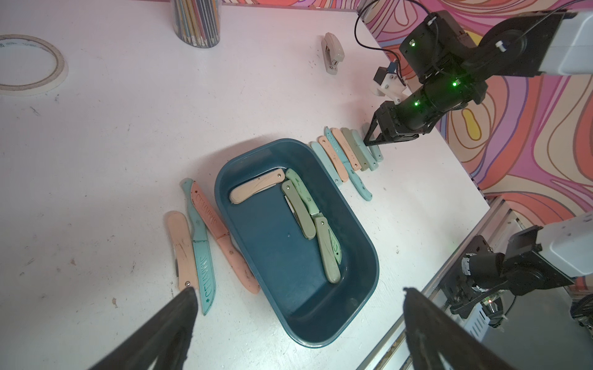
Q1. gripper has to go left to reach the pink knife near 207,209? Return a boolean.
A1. true

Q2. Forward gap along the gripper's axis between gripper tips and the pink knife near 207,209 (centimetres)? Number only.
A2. 18

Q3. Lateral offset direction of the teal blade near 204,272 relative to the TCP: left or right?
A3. left

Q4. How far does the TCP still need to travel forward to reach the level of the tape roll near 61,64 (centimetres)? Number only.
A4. 27

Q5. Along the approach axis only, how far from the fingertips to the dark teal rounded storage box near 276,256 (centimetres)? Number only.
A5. 16

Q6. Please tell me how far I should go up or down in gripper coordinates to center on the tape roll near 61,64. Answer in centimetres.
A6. up by 10

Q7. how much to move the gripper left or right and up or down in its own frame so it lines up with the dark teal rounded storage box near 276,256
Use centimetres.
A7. left by 3, then down by 14

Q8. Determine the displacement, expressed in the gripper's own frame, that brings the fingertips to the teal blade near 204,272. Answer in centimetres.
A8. left by 12, then down by 13, then forward by 12

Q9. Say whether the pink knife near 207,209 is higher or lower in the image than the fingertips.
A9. higher

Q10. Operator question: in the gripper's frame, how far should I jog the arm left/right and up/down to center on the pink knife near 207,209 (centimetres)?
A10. left by 12, then down by 7

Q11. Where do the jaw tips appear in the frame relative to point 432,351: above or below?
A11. above

